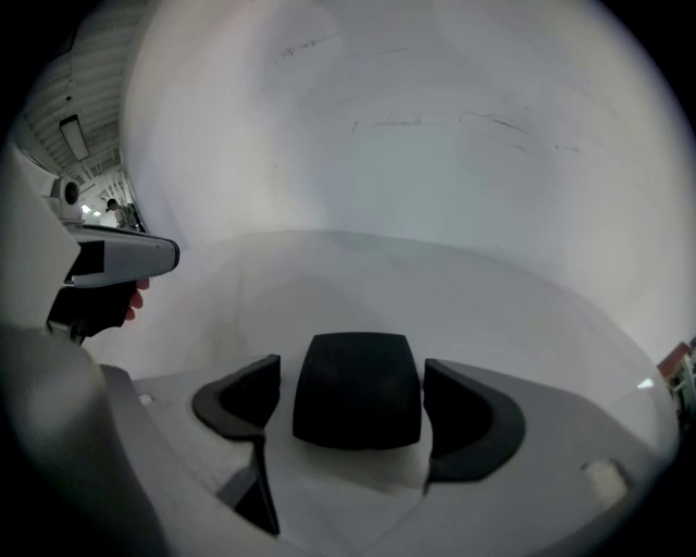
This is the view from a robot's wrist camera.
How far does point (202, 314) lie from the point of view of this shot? Around 16.4 cm.
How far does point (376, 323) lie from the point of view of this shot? Around 14.1 cm.
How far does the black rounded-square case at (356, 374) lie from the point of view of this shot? Around 9.6 cm.
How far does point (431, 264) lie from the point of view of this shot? Around 19.6 cm.
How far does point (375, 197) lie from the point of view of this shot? Around 22.7 cm.
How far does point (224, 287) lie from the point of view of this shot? Around 20.1 cm.
